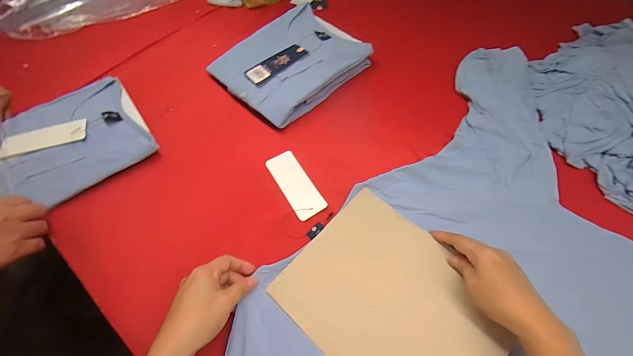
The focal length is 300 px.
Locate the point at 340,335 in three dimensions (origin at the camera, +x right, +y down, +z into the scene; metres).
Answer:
(0.029, 0.185, 0.362)

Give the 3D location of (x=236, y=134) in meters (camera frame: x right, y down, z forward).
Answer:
(-0.137, -0.075, 0.525)

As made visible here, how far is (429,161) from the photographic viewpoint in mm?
469

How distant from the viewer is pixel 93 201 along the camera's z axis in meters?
0.47

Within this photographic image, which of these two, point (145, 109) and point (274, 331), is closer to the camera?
point (274, 331)

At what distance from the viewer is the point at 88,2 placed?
747 mm

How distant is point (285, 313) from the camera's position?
37.4 cm

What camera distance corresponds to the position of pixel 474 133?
19.76 inches

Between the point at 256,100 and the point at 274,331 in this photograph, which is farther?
the point at 256,100

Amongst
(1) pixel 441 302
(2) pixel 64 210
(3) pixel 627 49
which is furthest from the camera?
(3) pixel 627 49

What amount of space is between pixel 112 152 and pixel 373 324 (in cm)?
46.8

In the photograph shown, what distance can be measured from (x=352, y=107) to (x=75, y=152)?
46.4cm

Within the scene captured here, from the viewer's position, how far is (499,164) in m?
0.47

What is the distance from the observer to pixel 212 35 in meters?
0.68

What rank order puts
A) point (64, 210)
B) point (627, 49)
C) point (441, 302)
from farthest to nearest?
1. point (627, 49)
2. point (64, 210)
3. point (441, 302)

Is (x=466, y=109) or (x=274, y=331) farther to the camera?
(x=466, y=109)

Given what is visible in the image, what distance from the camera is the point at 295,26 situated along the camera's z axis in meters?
0.62

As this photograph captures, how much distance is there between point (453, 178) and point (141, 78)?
1.929ft

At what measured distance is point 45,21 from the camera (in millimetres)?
704

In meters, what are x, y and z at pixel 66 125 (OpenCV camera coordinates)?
(-0.402, -0.086, 0.495)

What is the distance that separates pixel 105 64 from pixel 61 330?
97.0 centimetres

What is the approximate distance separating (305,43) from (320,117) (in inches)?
6.32

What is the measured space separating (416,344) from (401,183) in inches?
8.41
